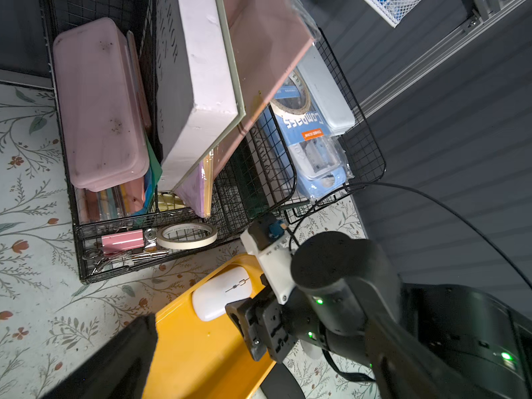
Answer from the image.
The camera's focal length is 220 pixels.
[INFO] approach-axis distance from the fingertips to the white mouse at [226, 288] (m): 0.21
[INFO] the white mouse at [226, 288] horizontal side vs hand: left
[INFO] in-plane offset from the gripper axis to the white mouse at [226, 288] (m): 0.05 left, 0.21 down
